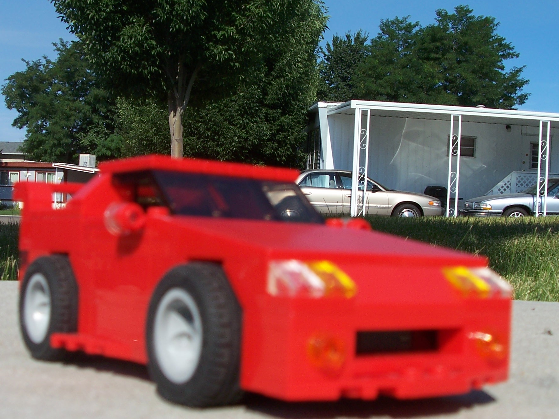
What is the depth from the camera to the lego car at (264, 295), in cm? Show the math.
Edges: (17, 279), (507, 282)
True span across the view ≈ 13.8 cm
Span in the image = √((507 − 17)² + (282 − 279)²) = 490 px
Focal length ≈ 880 px
Distance = focal length × true span ÷ span in the image = 880 × 13.8 ÷ 490 = 24.8 cm
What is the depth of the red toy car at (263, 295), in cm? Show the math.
Edges: (20, 292), (513, 292)
True span across the view ≈ 13.9 cm
Span in the image = 513 − 20 = 493 px
Distance = focal length × true span ÷ span in the image = 880 × 13.9 ÷ 493 = 24.8 cm
